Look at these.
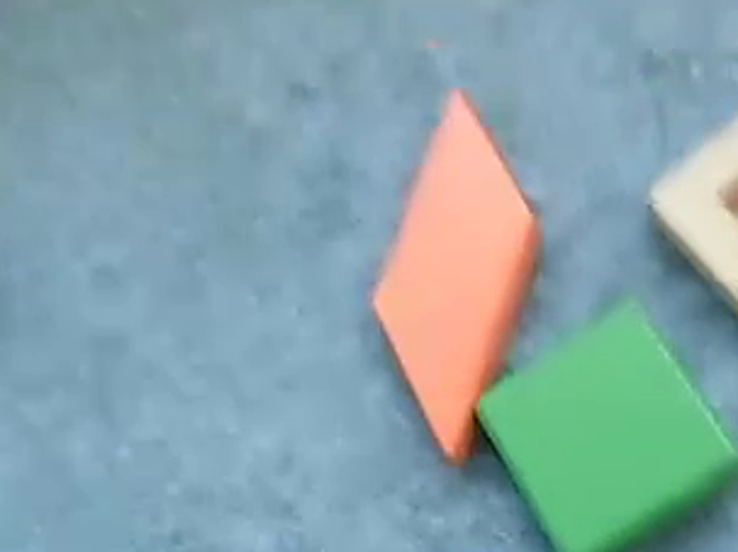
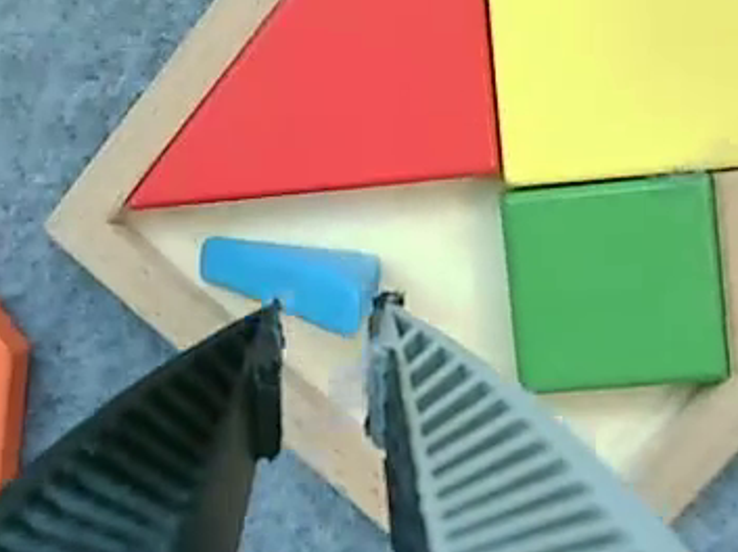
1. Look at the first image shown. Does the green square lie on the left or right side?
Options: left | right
right
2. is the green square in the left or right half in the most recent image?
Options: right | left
right
